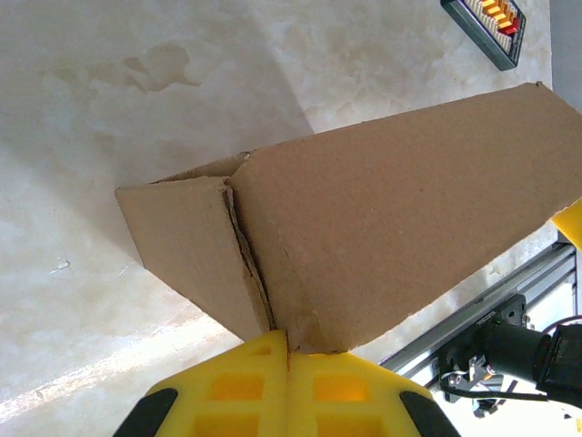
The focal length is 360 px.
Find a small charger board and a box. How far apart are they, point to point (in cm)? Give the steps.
Small charger board: at (494, 23), depth ≈ 39.8 cm
Box: at (324, 237), depth ≈ 8.2 cm
Gap in the image plane ≈ 32.0 cm
Depth gap = 39.8 - 8.2 = 31.6 cm
Straight-line distance = √(gap in the image plane² + depth gap²) = √(32.0² + 31.6²) = 45.0 cm
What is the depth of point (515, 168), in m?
0.115
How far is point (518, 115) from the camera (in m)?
0.133
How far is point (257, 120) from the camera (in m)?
0.256
